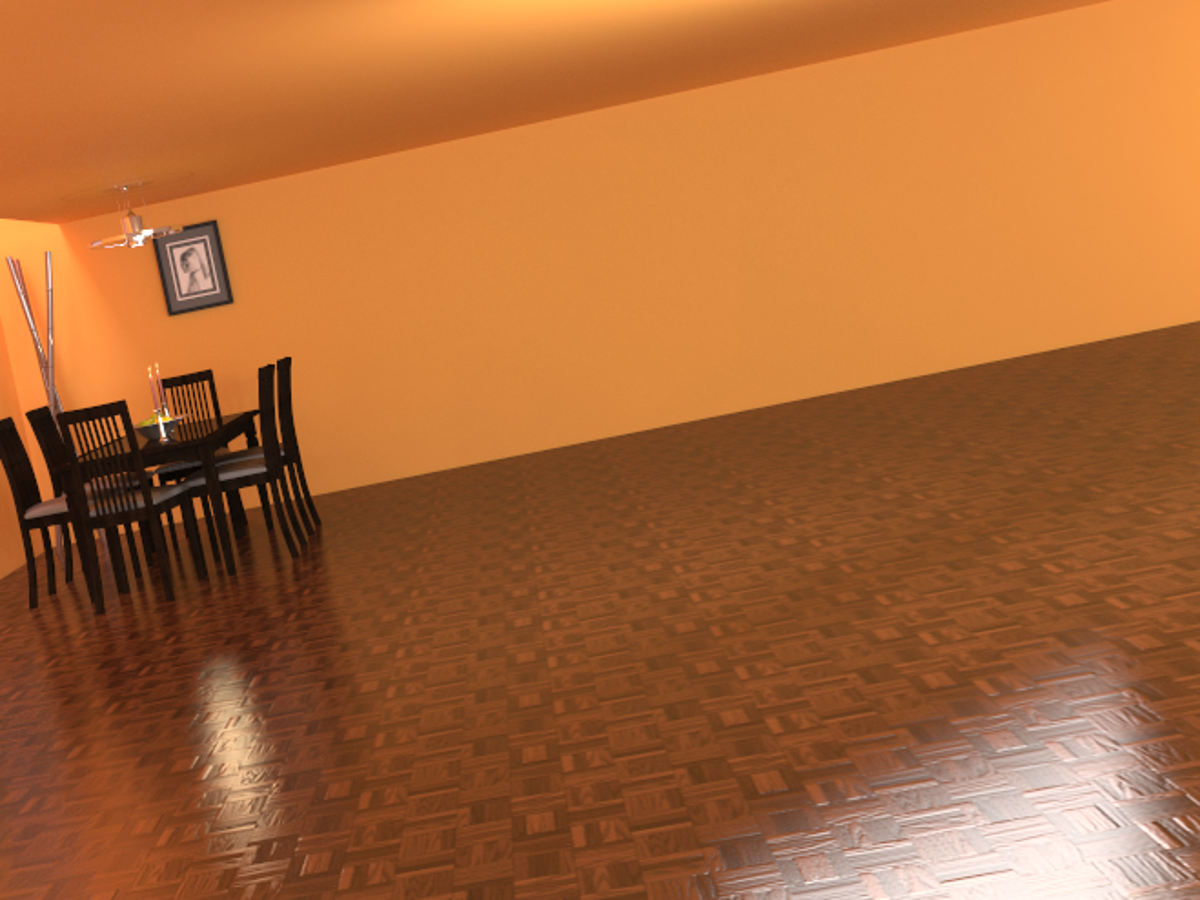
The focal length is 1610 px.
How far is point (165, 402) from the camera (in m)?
7.36
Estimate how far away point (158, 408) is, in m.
6.81
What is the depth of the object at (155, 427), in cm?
710.5
